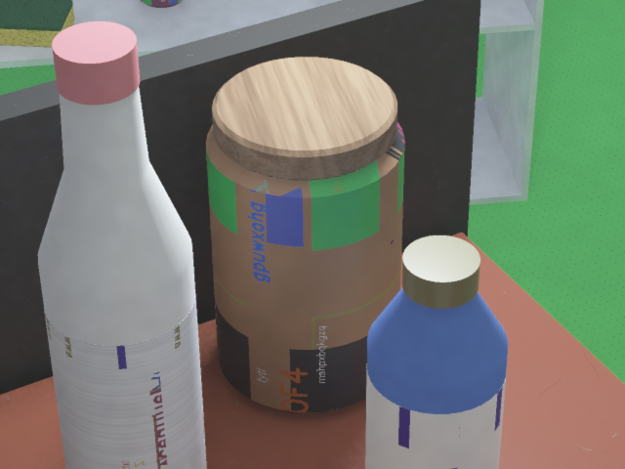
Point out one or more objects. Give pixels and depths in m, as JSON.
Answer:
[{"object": "jar", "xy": [303, 228], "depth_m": 0.701}]

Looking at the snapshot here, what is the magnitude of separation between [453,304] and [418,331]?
18 mm

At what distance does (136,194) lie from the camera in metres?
0.613

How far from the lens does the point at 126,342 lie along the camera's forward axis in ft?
2.079

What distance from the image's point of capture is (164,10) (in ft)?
6.533

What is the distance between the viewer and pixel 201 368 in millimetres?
798

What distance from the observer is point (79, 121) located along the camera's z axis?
59.3 cm

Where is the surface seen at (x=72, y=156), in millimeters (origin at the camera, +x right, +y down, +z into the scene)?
(-88, -28, 605)

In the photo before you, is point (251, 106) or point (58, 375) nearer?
point (58, 375)

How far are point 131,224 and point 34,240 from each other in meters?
0.158

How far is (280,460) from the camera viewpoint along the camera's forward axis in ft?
2.449

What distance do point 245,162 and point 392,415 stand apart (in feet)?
0.406

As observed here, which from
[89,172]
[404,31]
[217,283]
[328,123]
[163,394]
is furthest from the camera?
[404,31]

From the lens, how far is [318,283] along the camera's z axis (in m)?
0.719

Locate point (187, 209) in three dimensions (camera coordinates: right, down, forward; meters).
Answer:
(-0.060, -0.012, 0.796)

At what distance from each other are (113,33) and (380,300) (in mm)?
207

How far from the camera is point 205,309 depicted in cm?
83.6

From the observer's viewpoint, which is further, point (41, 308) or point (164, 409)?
point (41, 308)
